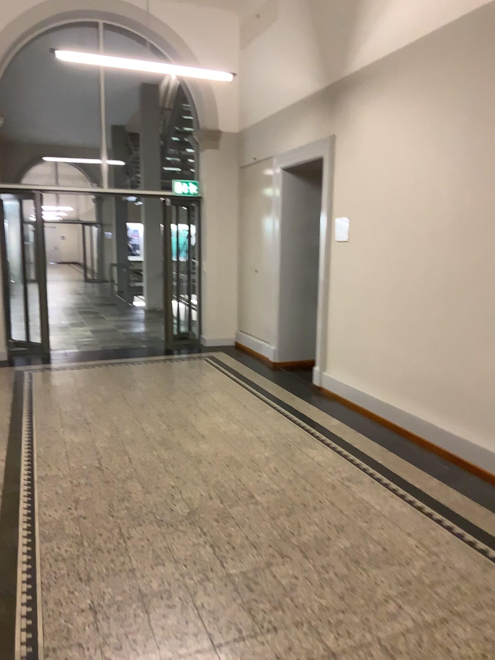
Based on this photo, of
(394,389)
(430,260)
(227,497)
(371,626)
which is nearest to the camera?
(371,626)

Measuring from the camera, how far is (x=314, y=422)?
4.66m

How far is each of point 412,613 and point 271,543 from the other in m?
0.77

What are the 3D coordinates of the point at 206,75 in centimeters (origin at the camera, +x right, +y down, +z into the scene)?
(-36, -219, 485)

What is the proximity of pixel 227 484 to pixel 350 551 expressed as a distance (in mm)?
988

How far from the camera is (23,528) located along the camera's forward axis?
9.49ft

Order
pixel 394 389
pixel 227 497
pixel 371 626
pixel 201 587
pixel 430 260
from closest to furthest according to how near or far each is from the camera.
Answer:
pixel 371 626, pixel 201 587, pixel 227 497, pixel 430 260, pixel 394 389

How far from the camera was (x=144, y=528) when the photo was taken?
292cm

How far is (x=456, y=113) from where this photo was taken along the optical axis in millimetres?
3744

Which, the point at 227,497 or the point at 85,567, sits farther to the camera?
the point at 227,497

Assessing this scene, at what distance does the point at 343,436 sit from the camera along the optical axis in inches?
172

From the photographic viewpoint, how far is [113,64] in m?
4.44

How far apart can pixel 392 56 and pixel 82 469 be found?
3903 millimetres

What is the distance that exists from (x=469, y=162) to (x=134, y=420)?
3245mm

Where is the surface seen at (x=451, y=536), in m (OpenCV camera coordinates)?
(1.08, 1.13, 2.89)

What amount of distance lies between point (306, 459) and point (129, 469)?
1.24 metres

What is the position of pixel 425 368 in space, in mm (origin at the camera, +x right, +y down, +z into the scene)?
(1354, 348, 4148)

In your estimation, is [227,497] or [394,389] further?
[394,389]

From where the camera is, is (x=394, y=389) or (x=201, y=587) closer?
(x=201, y=587)

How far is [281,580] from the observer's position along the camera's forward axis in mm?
2490

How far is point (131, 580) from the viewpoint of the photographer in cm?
247

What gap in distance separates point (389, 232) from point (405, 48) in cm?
140

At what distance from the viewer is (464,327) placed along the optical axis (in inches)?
147
